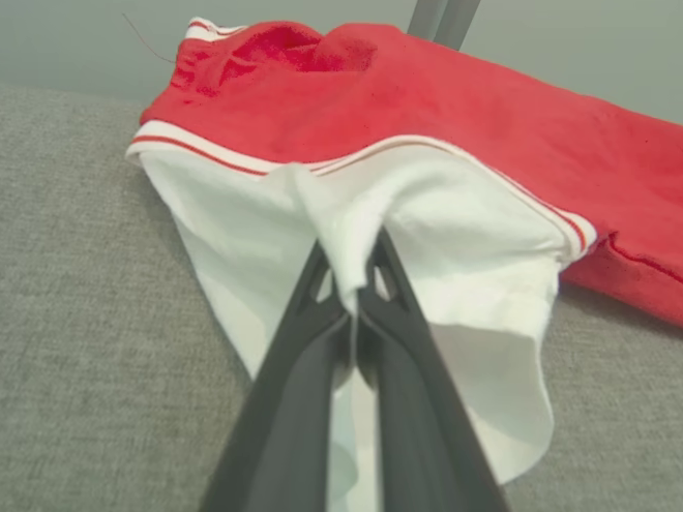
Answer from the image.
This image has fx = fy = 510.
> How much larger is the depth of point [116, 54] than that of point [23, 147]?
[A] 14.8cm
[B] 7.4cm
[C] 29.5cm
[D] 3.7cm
C
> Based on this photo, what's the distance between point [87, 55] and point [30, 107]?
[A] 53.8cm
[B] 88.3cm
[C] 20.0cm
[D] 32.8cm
D
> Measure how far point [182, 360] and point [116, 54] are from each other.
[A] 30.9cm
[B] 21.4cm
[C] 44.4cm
C
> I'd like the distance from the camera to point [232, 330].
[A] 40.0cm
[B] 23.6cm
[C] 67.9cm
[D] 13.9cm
D
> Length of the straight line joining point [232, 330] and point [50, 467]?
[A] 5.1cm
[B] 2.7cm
A
